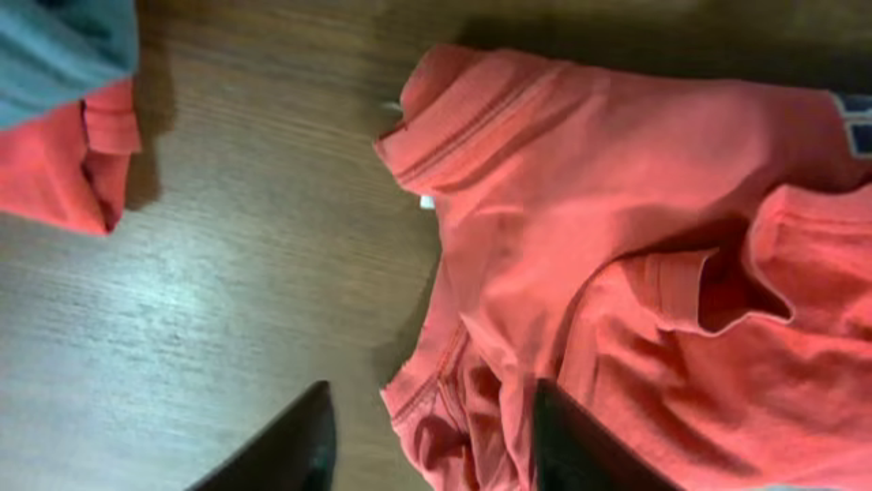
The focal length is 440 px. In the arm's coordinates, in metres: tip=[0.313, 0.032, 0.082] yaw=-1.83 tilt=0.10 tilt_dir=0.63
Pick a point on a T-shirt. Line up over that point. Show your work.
T-shirt: at (643, 287)
Going straight down, the gripper lands at: (449, 267)
Error right in the image ~ 0.063 m
Error up in the image ~ 0.001 m
Image right, in the arm's axes = (cos(yaw), sin(yaw)) = (cos(-1.83), sin(-1.83)) = (-0.256, -0.967)
Image up, in the arm's axes = (-sin(yaw), cos(yaw)) = (0.967, -0.256)
Move = error right * image right + error up * image up = 0.063 * (-0.256, -0.967) + 0.001 * (0.967, -0.256) = (-0.015, -0.061) m
Goal = tip + move = (0.313, 0.032) + (-0.015, -0.061) = (0.298, -0.029) m
Length of the move = sqrt((-0.015)**2 + (-0.061)**2) = 0.063 m
Lined up before the move (within 0.02 m)? 0.063 >= 0.02, so no
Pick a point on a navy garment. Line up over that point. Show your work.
Navy garment: at (68, 38)
Going straight down, the gripper lands at: (449, 267)
Error right in the image ~ -0.075 m
Error up in the image ~ 0.072 m
Image right, in the arm's axes = (cos(yaw), sin(yaw)) = (cos(-1.83), sin(-1.83)) = (-0.256, -0.967)
Image up, in the arm's axes = (-sin(yaw), cos(yaw)) = (0.967, -0.256)
Move = error right * image right + error up * image up = -0.075 * (-0.256, -0.967) + 0.072 * (0.967, -0.256) = (0.089, 0.054) m
Goal = tip + move = (0.313, 0.032) + (0.089, 0.054) = (0.402, 0.086) m
Length of the move = sqrt(0.089**2 + 0.054**2) = 0.104 m
Lined up before the move (within 0.02 m)? 0.104 >= 0.02, so no
